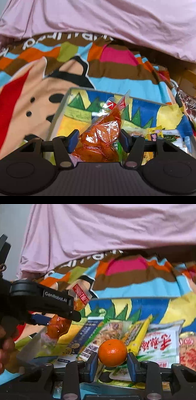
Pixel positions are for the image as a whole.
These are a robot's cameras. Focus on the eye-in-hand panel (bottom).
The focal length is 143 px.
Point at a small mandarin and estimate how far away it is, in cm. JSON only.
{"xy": [112, 352], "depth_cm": 13.6}
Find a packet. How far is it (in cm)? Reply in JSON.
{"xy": [58, 328], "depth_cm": 23.2}
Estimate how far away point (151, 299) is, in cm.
34.3
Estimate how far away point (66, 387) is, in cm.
6.4
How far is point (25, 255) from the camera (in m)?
0.70
